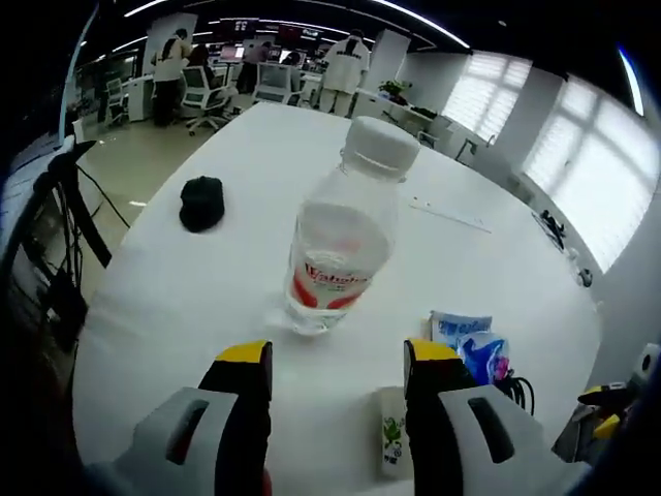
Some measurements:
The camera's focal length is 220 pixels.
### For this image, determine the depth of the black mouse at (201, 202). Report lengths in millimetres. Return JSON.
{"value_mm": 220}

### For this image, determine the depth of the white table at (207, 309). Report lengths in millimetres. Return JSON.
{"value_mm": 174}

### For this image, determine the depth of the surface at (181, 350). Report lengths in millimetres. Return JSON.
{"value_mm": 138}

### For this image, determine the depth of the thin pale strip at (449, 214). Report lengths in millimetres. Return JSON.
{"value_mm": 460}

